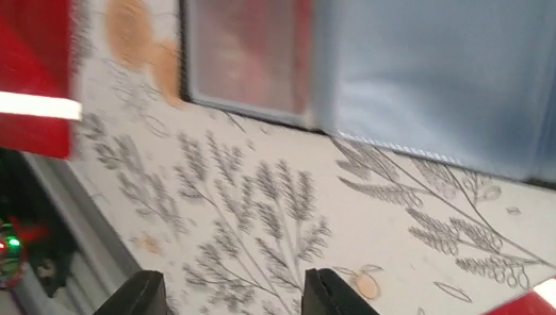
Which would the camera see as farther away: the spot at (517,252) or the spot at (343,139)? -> The spot at (343,139)
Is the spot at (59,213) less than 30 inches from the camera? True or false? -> True
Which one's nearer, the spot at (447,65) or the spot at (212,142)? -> The spot at (447,65)
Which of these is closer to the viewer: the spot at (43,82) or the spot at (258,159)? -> The spot at (43,82)
